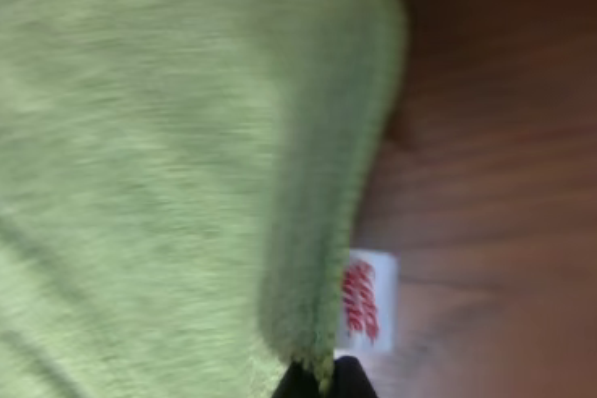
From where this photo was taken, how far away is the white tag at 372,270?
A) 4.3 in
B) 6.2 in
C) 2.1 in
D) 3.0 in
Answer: B
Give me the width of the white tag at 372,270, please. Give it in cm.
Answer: 1.7 cm
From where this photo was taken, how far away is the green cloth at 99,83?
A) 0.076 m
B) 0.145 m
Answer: B
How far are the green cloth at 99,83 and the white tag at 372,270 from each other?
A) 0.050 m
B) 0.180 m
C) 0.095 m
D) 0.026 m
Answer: C
